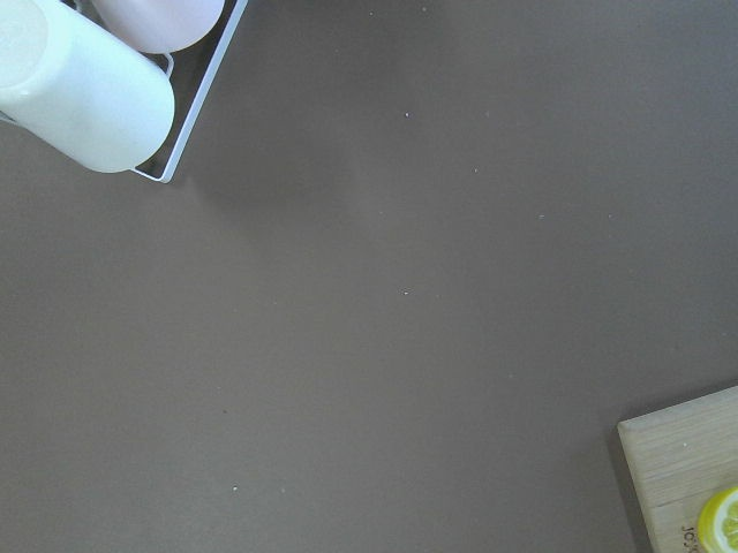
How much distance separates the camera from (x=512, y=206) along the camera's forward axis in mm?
410

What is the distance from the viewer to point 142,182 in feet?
1.385

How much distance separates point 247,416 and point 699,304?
36.0 cm

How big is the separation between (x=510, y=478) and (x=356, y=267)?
0.205 m

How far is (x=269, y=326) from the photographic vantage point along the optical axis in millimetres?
424

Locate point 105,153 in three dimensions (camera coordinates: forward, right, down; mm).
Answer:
(316, -156, -74)

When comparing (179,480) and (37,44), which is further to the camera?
(179,480)

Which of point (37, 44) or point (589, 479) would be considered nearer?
point (37, 44)

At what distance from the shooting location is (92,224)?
1.398 ft

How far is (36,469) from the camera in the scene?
439 mm

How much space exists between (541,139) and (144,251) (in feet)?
1.049

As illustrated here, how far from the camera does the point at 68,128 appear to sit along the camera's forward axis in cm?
28.9

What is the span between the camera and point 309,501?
16.92 inches

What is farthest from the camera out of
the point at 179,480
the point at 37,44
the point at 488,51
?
the point at 179,480

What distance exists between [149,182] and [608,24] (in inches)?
14.57

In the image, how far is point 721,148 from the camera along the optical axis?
0.400m

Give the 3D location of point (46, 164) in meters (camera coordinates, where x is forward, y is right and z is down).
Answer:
(0.425, -0.257, -0.092)

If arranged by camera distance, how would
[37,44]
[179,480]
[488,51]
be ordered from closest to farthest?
[37,44], [488,51], [179,480]

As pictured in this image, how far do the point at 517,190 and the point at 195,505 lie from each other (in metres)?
0.358

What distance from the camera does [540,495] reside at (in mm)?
421

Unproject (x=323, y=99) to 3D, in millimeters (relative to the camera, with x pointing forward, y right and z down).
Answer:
(412, -35, -138)

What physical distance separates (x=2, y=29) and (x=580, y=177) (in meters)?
0.371
